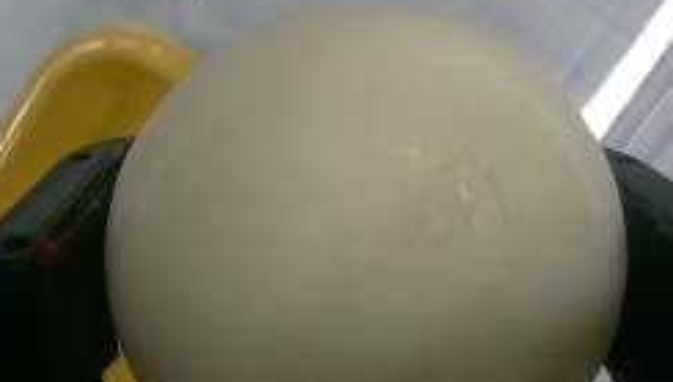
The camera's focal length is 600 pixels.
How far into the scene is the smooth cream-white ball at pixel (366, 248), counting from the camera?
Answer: Roughly 6.9 centimetres.
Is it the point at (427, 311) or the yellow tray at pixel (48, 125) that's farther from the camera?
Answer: The yellow tray at pixel (48, 125).
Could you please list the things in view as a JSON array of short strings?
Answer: ["cream-white ball", "yellow container", "dark gripper jaws"]
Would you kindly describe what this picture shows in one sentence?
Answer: A smooth cream-white ball fills most of the view between two dark gripper jaws, with a yellow container behind it on the left.
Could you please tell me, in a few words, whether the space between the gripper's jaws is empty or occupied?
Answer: It is occupied.
